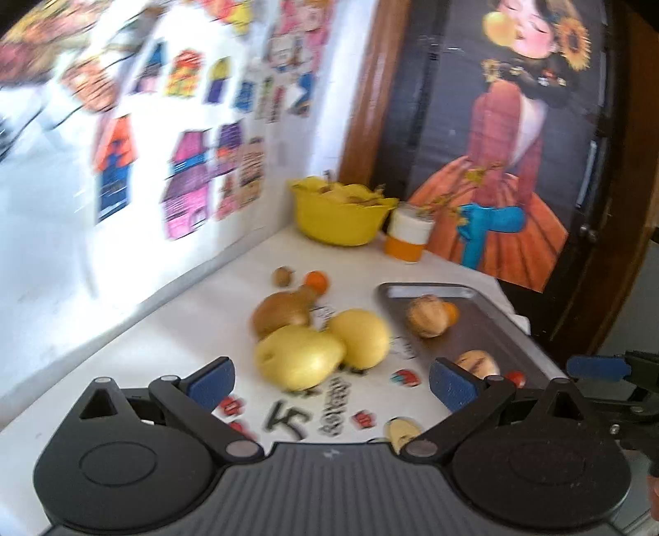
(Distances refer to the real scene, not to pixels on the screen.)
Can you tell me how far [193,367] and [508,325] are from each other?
42.1 cm

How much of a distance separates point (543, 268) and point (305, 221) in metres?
0.84

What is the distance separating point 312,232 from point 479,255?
0.62 metres

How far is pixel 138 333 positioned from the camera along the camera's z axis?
0.23 m

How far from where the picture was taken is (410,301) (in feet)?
1.45

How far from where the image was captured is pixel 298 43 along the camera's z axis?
14.89 inches

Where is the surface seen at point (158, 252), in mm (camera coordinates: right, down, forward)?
(-164, -31, 255)

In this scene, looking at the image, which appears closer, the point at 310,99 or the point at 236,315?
the point at 236,315

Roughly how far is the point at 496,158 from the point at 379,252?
1.758 feet

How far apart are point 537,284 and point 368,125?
31.00 inches

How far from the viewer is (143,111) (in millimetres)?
176

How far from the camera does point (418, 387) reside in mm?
282

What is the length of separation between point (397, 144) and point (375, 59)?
304mm

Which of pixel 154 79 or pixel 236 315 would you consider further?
pixel 236 315

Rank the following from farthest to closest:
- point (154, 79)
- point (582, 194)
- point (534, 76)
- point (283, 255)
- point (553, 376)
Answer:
point (582, 194) → point (534, 76) → point (283, 255) → point (553, 376) → point (154, 79)

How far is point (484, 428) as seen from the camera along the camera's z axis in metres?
0.07

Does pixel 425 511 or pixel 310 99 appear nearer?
pixel 425 511

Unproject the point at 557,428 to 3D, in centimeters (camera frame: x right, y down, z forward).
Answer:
(5.6, 3.5, 5.5)

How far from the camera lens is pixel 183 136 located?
0.769 ft

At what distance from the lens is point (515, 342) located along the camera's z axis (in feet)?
1.25

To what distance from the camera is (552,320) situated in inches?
36.80

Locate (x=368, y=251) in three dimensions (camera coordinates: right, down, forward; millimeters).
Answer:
(72, -69, 597)

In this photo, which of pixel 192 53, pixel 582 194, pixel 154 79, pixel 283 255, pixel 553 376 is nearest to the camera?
pixel 154 79
